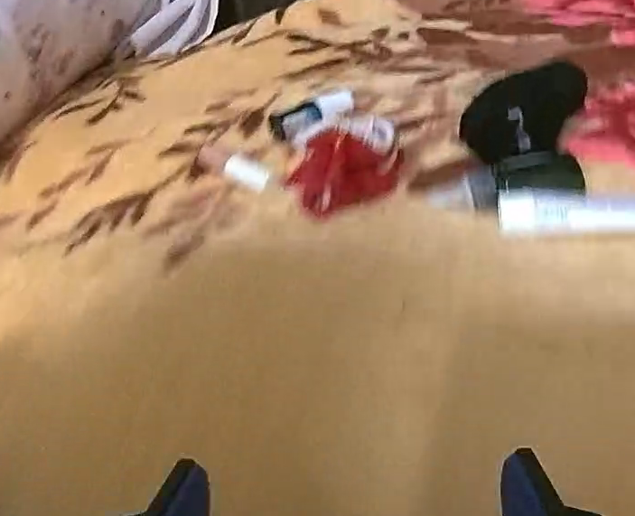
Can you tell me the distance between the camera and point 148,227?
1.144 feet

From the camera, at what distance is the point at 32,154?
49.9 centimetres

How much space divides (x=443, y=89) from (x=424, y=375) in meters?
0.307

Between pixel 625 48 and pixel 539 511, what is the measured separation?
1.677 ft

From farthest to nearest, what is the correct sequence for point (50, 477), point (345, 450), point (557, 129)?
point (557, 129)
point (50, 477)
point (345, 450)

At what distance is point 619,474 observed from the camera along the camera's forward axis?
0.129 m

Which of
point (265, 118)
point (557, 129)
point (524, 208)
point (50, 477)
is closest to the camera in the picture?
point (50, 477)

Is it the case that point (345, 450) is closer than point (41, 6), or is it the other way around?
point (345, 450)

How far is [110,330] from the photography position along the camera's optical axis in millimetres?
231

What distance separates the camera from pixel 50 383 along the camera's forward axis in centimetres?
21.1

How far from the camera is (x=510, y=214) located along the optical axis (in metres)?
0.262

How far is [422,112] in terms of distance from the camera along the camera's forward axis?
1.281 ft

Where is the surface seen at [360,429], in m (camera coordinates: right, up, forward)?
(0.013, -0.052, 0.162)

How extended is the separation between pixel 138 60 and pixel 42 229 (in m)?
0.418

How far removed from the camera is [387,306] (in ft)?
0.716

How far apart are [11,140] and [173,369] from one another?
504 mm

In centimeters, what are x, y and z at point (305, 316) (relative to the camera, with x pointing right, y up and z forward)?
(-0.5, -2.3, 21.8)

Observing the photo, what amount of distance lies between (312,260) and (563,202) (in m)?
0.128

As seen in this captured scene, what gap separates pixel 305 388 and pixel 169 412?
1.90 inches

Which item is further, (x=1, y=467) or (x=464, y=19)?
(x=464, y=19)

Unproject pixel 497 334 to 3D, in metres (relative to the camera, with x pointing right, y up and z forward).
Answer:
(0.064, -0.027, 0.191)

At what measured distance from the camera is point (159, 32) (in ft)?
2.364

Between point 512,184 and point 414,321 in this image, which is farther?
point 512,184
